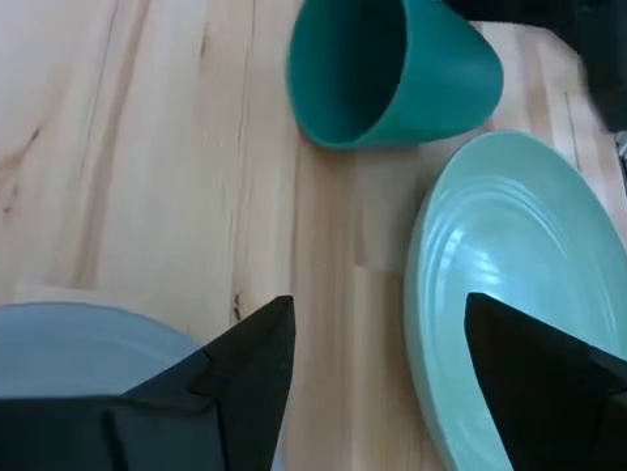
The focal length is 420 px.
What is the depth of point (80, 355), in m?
0.124
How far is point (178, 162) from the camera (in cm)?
17.1
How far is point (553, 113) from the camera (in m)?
0.395
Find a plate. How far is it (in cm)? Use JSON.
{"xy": [515, 241], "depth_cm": 28.5}
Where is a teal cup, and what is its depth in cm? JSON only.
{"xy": [382, 50], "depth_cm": 22.6}
